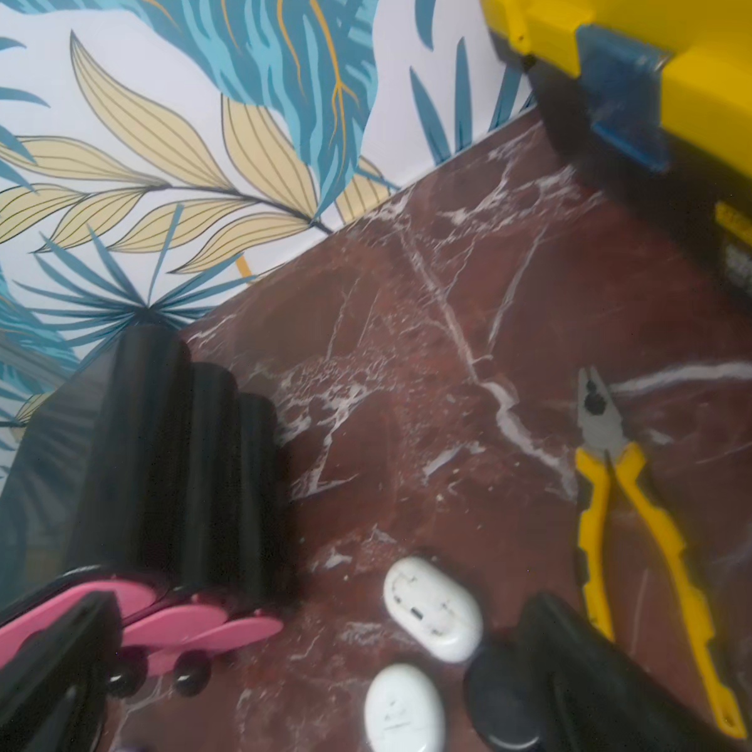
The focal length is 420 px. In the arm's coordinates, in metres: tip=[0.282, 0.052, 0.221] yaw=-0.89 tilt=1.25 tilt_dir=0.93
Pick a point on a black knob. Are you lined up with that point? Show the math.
Black knob: at (190, 672)
Where the gripper would land if lowered straight down: (556, 698)
Error right in the image ≈ -0.253 m
Error up in the image ≈ 0.025 m
Image right, in the arm's axes = (cos(yaw), sin(yaw)) = (cos(-0.89), sin(-0.89)) = (0.629, -0.777)
Image up, in the arm's axes = (-sin(yaw), cos(yaw)) = (0.777, 0.629)
Move = error right × image right + error up × image up = -0.253 × (0.629, -0.777) + 0.025 × (0.777, 0.629) = (-0.140, 0.212) m
Target = tip + move = (0.282, 0.052) + (-0.140, 0.212) = (0.142, 0.264) m
Distance to move = √((-0.140)² + 0.212²) = 0.254 m
Lined up (within 0.02 m)? 0.254 ≥ 0.02, so no
